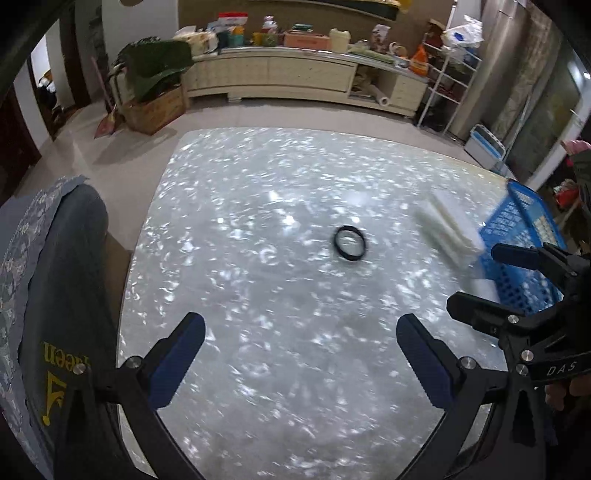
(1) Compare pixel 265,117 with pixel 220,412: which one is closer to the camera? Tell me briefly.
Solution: In the comparison between pixel 265,117 and pixel 220,412, the closer to the camera is pixel 220,412.
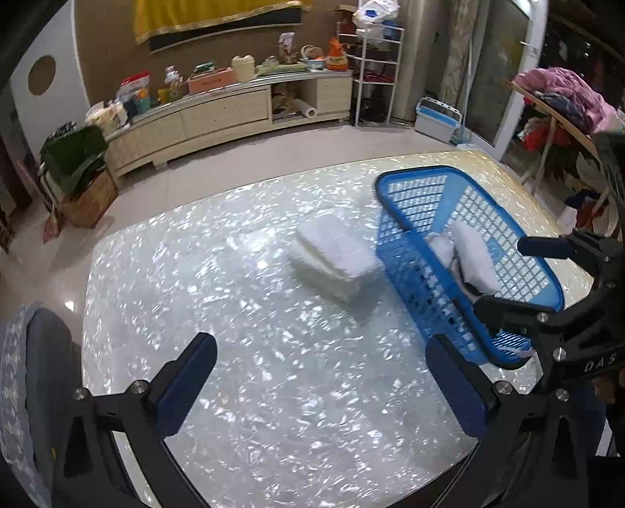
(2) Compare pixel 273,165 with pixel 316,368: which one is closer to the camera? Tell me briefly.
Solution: In the comparison between pixel 273,165 and pixel 316,368, the closer to the camera is pixel 316,368.
